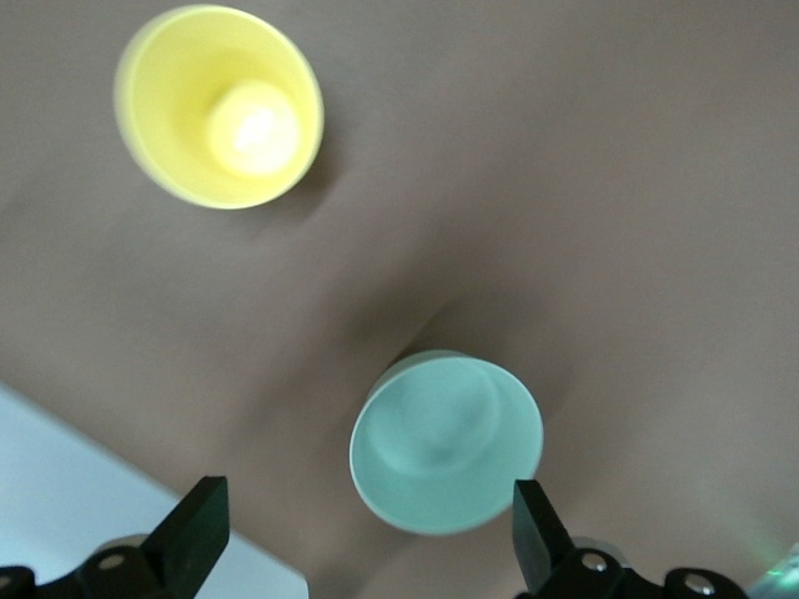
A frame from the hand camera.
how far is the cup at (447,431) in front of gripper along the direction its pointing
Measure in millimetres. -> 177 mm.
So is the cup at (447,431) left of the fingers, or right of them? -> Right.
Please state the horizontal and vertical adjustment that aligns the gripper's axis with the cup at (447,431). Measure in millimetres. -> Right by 41 mm; down by 43 mm.
